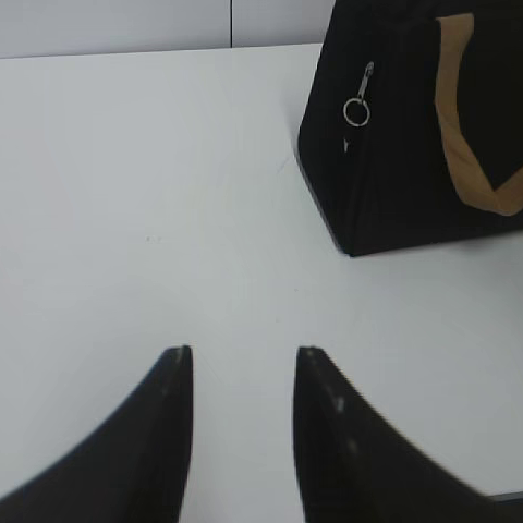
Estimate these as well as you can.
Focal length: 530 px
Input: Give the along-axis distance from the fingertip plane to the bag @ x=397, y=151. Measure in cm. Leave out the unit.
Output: 27.0
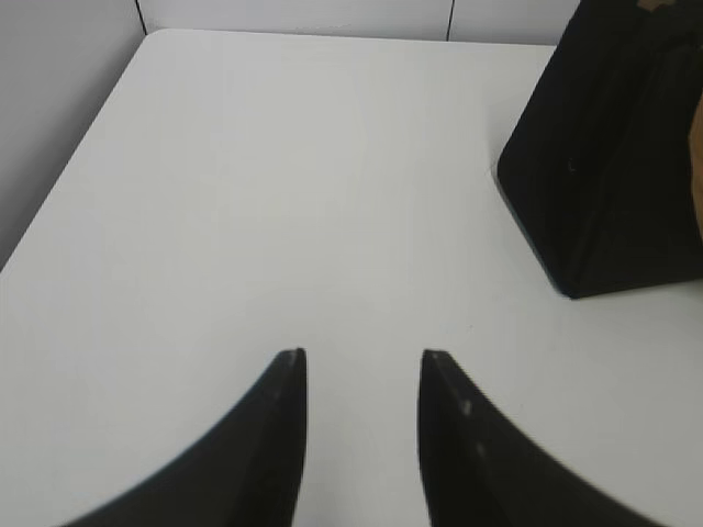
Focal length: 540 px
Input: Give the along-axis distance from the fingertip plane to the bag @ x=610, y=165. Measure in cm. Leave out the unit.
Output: 24.8
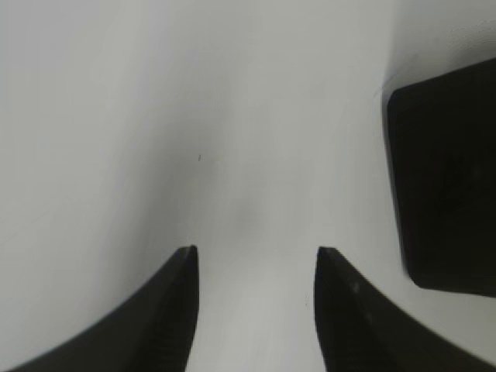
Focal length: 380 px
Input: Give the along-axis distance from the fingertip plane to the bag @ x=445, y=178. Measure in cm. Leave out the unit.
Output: 12.1
